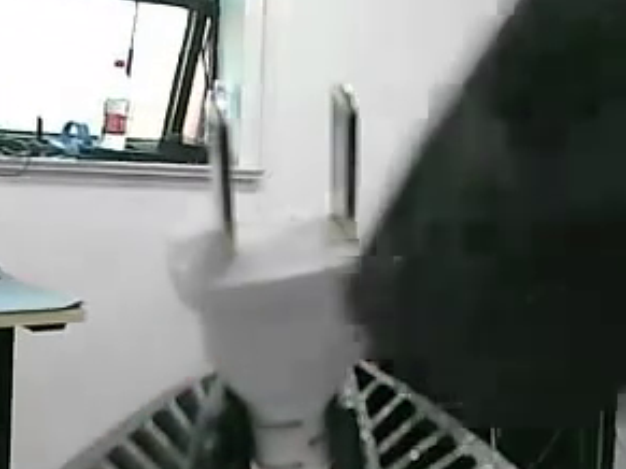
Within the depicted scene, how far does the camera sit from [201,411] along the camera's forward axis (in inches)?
4.41

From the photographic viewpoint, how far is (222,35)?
229.1 cm

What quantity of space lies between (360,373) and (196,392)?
0.02m

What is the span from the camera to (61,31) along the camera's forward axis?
217.8 cm

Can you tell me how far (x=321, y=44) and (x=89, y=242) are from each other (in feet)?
2.52

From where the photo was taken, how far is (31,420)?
7.105 feet

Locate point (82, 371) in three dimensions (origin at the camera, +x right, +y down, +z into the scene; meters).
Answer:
(-0.518, 0.306, 2.219)

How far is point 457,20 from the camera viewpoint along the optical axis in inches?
106.26

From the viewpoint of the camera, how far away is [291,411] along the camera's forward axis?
119 mm

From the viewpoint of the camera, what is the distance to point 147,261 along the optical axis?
2.28 m

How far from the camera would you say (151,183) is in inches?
89.17

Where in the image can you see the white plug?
[269,317]

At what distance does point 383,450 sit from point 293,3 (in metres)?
2.36

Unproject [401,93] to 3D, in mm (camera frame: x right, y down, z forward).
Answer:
(238, -379, 2610)
